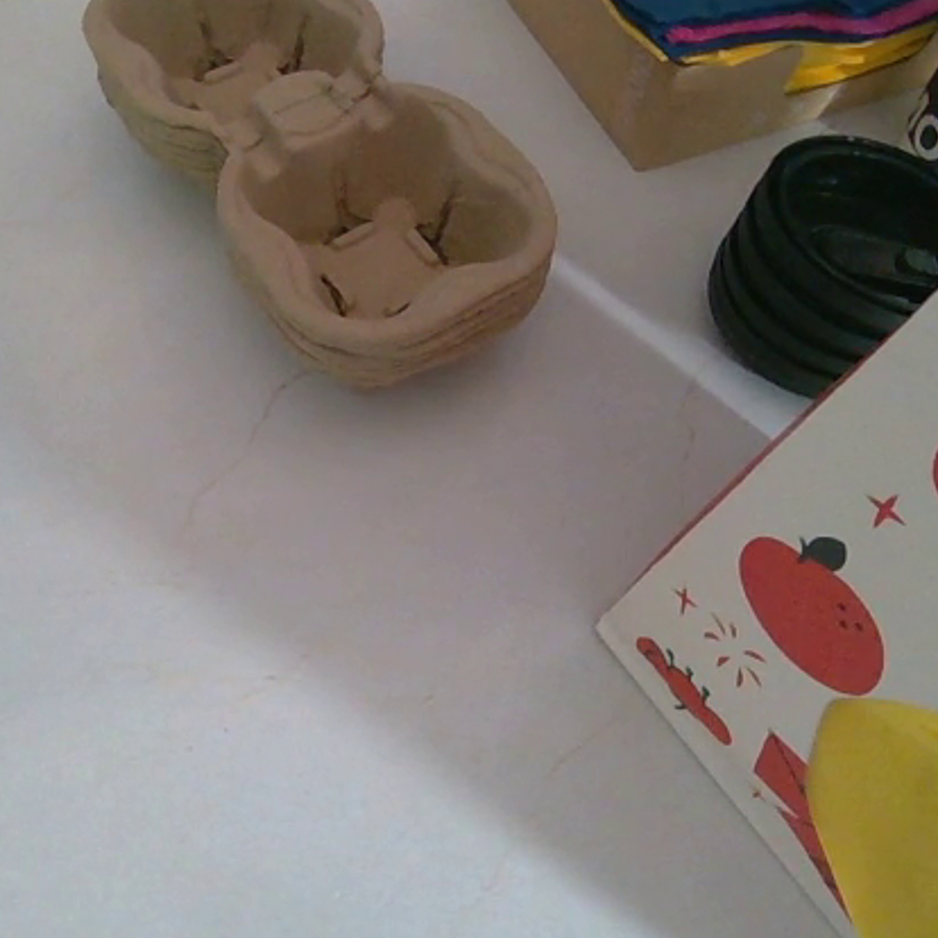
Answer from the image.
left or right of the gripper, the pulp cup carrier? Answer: left
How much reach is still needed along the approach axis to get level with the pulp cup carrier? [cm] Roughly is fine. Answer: 26
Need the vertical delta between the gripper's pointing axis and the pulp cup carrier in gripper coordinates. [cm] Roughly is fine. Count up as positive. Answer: 2
